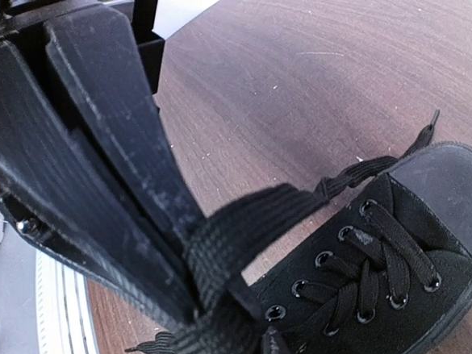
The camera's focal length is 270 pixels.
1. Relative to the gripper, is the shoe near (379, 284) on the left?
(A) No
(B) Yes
A
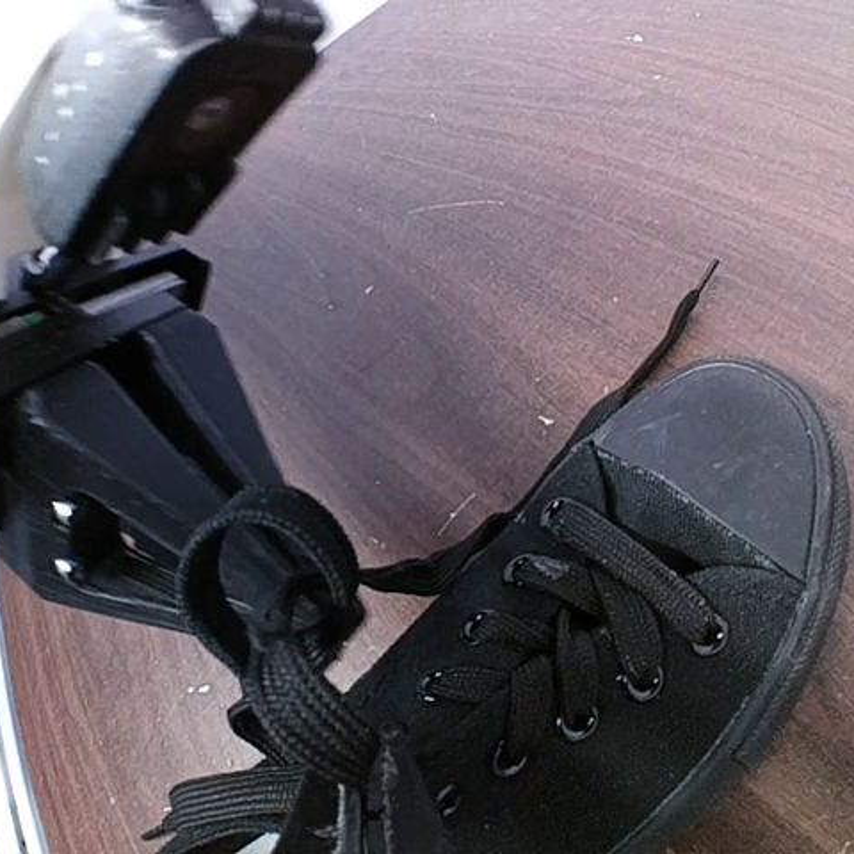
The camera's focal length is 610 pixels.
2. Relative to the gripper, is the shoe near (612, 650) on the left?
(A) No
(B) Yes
A
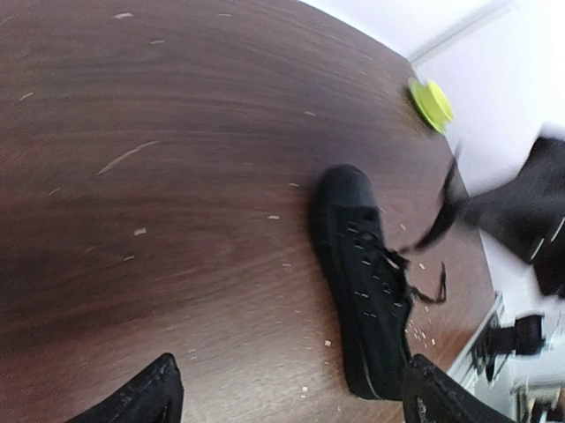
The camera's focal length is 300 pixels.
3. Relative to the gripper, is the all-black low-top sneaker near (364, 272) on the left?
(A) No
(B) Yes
A
